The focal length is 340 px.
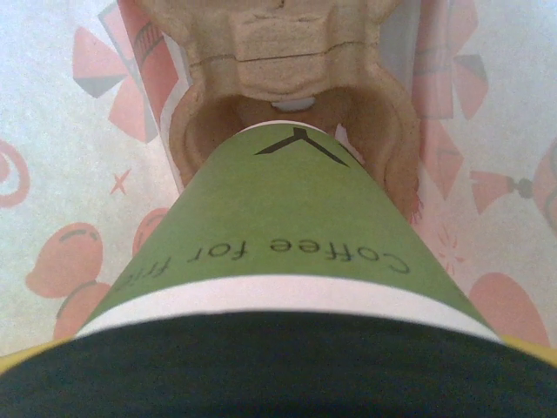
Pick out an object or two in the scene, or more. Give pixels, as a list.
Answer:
- cup [287,235]
- brown pulp carrier [287,43]
- black lid [278,370]

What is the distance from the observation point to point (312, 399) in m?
0.043
